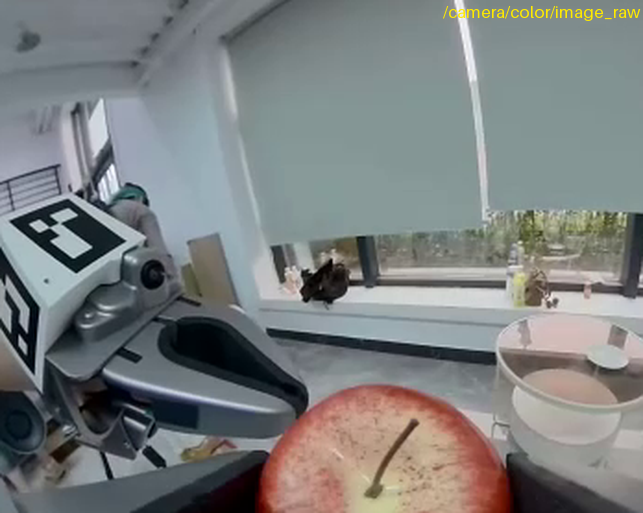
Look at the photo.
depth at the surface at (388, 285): 6.8 ft
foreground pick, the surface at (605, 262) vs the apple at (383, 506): The apple at (383, 506)
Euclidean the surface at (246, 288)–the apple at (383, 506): 8.8 ft
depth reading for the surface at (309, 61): 6.2 ft
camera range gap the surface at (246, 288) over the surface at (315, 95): 2.3 ft
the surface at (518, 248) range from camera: 5.0 ft
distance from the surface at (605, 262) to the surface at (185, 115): 11.4 ft
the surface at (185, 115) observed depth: 8.2 ft
